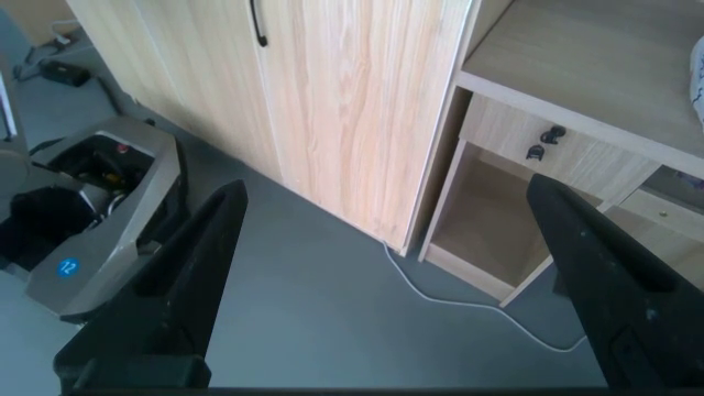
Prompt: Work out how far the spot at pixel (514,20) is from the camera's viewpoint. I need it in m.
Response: about 0.665 meters

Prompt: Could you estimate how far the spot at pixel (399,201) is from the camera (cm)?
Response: about 89.5 centimeters

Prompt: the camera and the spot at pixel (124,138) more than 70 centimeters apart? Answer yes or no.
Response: yes

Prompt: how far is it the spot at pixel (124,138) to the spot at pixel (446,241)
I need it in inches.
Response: about 37.4 inches

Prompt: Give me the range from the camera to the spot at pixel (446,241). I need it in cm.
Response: about 102.5 centimeters

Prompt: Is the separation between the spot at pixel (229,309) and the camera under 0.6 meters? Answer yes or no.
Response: no

